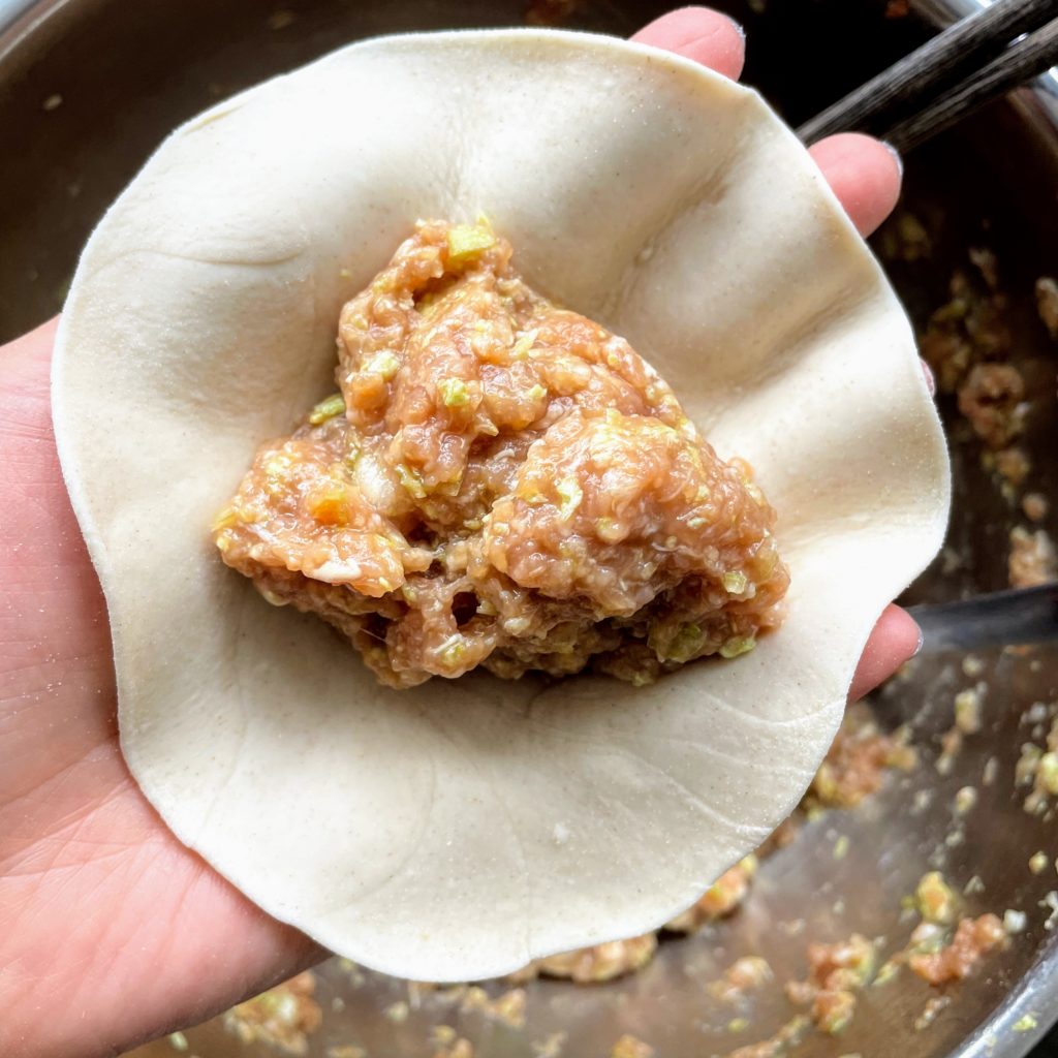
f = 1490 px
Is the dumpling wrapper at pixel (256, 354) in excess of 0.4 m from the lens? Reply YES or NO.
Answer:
NO
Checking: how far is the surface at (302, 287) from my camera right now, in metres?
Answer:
approx. 0.198 m
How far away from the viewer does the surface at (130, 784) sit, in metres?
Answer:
approx. 0.201 m
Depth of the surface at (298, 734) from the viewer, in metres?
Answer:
approx. 0.201 m
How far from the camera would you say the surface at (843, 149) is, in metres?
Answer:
approx. 0.214 m
